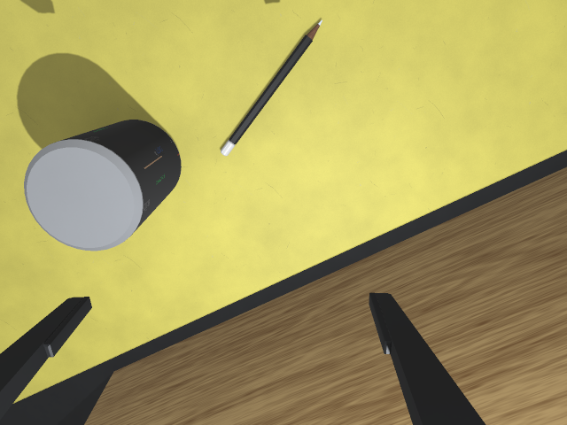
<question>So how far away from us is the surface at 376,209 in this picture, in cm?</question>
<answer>About 36.5 centimeters</answer>
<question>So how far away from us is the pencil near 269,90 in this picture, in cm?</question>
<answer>About 32.2 centimeters</answer>
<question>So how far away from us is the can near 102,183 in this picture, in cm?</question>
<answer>About 24.2 centimeters</answer>
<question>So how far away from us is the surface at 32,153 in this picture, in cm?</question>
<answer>About 34.7 centimeters</answer>
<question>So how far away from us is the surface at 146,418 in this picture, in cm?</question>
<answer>About 89.8 centimeters</answer>
